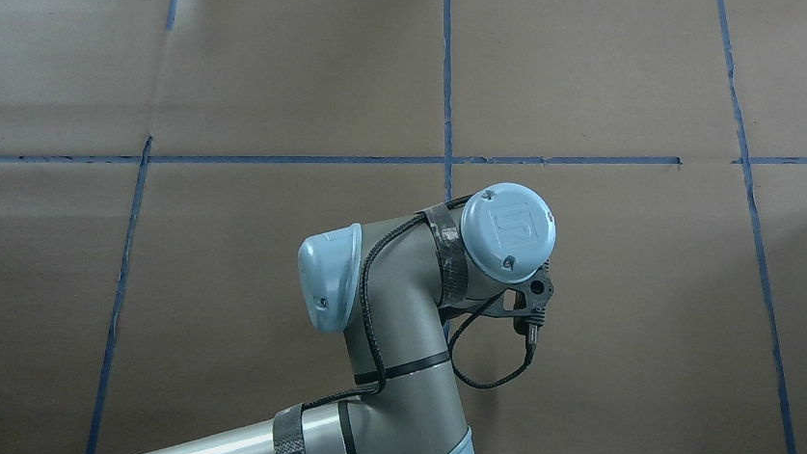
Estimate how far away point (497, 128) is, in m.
0.918
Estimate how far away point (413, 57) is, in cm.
95.7
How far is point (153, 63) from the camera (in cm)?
94.3
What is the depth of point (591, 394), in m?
0.791
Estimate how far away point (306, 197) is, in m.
0.882
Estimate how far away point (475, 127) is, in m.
0.917
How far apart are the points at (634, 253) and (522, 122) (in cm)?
23.5
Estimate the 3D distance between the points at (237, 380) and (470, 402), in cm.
27.4
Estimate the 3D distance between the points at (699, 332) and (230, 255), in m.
0.589
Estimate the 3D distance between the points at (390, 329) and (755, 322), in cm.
53.0
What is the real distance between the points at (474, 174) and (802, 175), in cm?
43.4
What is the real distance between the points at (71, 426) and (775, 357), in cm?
82.5
